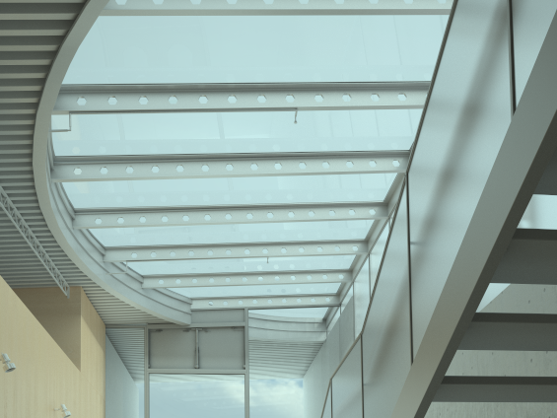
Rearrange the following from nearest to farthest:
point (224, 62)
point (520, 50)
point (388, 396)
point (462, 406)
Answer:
point (520, 50), point (388, 396), point (462, 406), point (224, 62)

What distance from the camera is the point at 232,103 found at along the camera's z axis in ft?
32.2

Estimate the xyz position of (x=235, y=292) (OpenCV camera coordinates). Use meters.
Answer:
(-0.88, 1.62, 17.15)

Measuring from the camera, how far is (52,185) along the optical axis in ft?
36.0

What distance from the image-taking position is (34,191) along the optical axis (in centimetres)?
1046

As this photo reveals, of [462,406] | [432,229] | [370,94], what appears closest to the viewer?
[432,229]

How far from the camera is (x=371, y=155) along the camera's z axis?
443 inches

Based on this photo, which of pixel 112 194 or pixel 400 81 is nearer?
pixel 400 81

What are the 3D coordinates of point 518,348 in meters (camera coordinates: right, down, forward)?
(1.07, 0.59, 3.71)

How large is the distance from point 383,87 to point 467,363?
313 cm

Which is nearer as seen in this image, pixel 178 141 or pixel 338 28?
pixel 338 28

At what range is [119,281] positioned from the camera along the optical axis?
14769mm

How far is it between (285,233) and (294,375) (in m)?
4.23

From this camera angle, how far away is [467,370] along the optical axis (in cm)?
821

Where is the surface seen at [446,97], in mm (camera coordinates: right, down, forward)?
(684, -434, 3663)

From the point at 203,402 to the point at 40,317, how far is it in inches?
158

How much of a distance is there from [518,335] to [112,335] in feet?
47.2

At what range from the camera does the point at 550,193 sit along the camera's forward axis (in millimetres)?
2944

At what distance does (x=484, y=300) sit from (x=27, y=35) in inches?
176

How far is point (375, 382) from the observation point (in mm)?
4909

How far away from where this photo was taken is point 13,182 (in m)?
10.2

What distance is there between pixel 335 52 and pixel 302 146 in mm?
2085

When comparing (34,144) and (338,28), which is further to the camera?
(34,144)
